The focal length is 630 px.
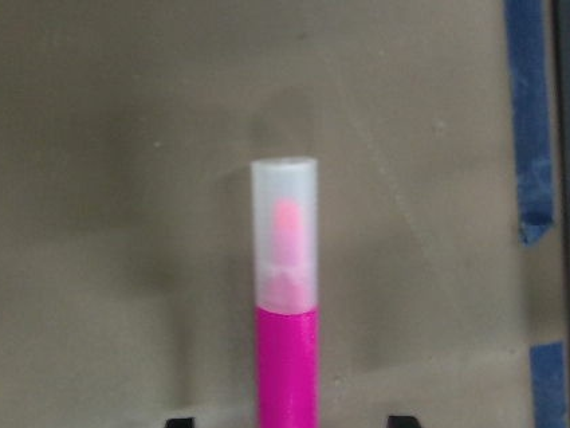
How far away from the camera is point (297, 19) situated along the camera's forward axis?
0.450 ft

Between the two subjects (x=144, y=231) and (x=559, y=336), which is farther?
(x=559, y=336)

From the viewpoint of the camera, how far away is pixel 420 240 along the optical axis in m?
0.156

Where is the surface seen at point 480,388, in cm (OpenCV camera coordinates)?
(5.3, 4.7, 17.1)

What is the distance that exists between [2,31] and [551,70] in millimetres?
122

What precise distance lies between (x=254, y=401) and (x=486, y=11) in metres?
0.109

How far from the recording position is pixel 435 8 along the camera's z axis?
0.141m

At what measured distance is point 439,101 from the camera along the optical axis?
5.79 inches

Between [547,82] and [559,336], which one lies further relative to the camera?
[559,336]

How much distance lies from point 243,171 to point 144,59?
3.3cm

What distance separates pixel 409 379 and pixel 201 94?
9.1 centimetres

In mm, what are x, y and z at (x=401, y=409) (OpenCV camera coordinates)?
(31, 53, 169)

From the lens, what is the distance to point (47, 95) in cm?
13.2

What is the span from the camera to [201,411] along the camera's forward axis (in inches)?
6.25

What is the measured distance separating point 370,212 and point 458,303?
3.5 centimetres

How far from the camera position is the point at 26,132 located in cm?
13.3

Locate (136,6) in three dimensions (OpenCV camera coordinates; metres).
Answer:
(-0.031, -0.043, 0.130)

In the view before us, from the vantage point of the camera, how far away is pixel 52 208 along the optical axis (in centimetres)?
13.8

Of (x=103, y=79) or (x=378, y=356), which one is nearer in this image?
(x=103, y=79)

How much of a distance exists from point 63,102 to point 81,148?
0.41 inches

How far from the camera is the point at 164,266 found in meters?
0.147
